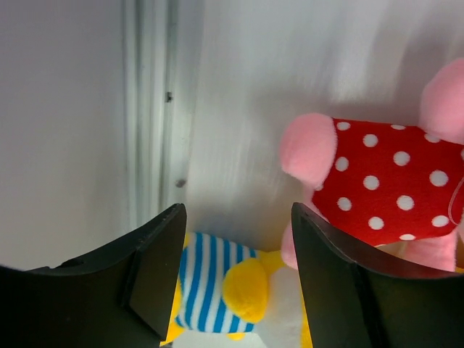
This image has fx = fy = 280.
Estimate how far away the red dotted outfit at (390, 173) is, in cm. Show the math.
Real span ≈ 6.9 cm
Edge pixels: (384, 244), (395, 125)
Span in the image = √((395 - 384)² + (244 - 125)²) = 120 px
Depth = focal length × real span / span in the image = 280 × 6.9 / 120 = 16.1 cm
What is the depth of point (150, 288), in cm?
9.3
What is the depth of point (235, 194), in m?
0.240
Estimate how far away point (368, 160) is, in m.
0.158
